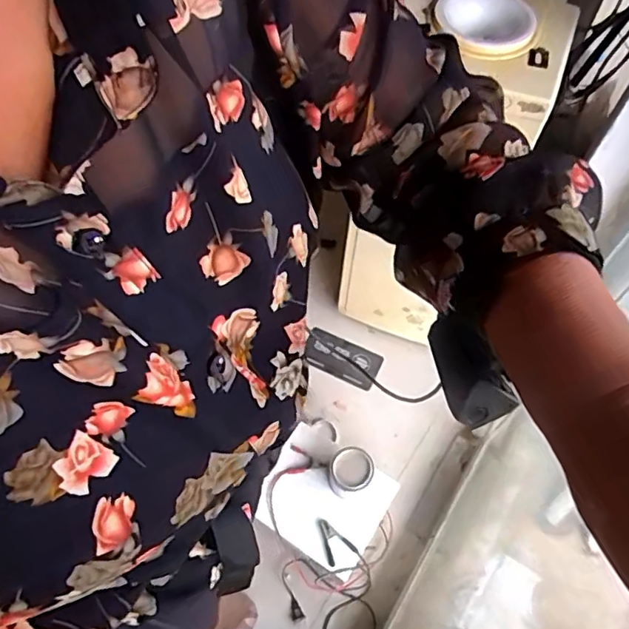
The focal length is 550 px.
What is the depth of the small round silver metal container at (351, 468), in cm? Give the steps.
Edges: (350, 446), (350, 495)
Actual size ≈ 10.9 cm
Size in pixels = 495 − 446 = 49 px
Depth = focal length × actual size ÷ size in pixels = 550 × 10.9 ÷ 49 = 122.3 cm
